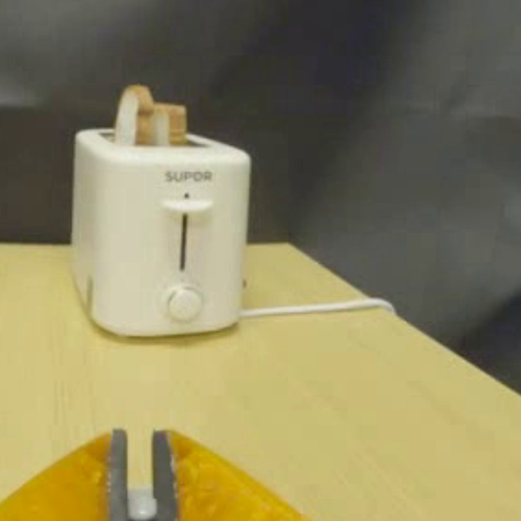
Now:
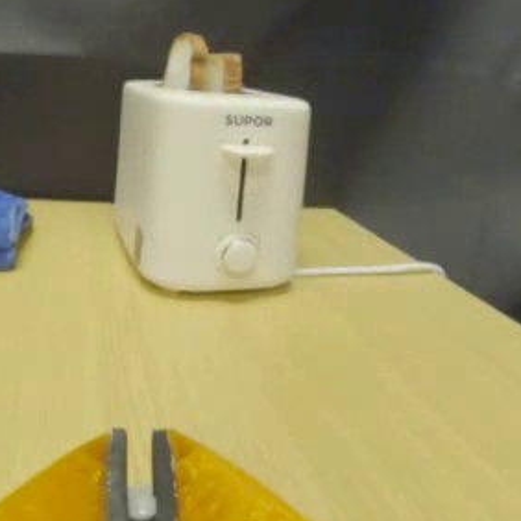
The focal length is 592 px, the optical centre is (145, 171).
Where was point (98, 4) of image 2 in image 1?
[51, 54]
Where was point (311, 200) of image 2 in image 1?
[261, 241]
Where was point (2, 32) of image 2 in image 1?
out of view
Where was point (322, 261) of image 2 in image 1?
[271, 300]
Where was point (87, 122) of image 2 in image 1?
[43, 171]
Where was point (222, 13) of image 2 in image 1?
[171, 60]
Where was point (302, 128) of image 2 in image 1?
[241, 180]
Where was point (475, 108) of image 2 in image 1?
[424, 142]
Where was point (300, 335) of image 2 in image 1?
[244, 376]
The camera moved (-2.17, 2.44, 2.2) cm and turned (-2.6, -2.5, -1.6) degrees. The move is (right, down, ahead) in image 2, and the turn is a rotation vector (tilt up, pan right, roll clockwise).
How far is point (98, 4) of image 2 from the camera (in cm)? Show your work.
Same point in image 1: (51, 54)
Lens distortion: too large to triangulate
Depth ≈ 62.8 cm
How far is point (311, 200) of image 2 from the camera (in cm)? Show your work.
Same point in image 1: (261, 241)
Lens distortion: too large to triangulate
Depth ≈ 68.7 cm
